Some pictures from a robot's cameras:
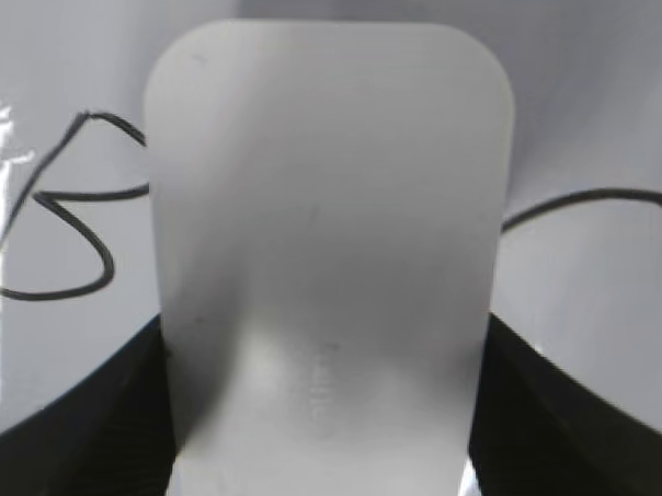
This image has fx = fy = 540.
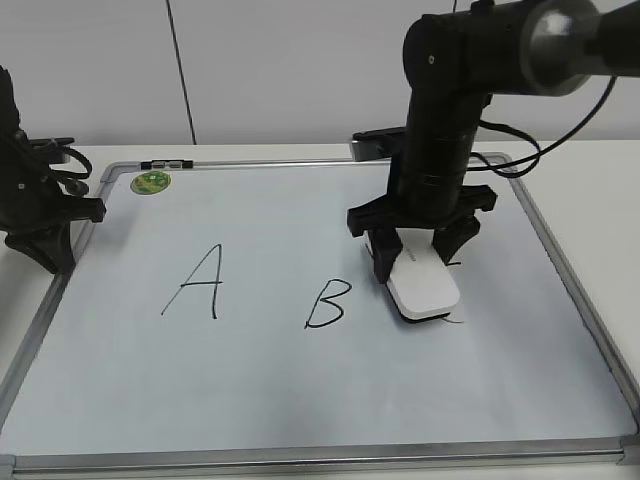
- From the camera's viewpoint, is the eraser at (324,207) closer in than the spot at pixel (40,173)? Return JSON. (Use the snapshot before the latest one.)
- {"value": true}
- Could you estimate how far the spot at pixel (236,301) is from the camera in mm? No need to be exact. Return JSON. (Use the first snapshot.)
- {"value_mm": 101}
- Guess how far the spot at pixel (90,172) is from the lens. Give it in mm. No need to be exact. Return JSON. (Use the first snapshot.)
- {"value_mm": 184}
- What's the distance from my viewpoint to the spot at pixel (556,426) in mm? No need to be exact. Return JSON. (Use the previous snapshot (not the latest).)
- {"value_mm": 76}
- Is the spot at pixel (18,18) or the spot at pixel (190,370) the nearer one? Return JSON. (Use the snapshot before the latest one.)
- {"value": "spot at pixel (190,370)"}
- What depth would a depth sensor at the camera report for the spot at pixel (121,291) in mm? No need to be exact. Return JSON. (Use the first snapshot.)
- {"value_mm": 205}
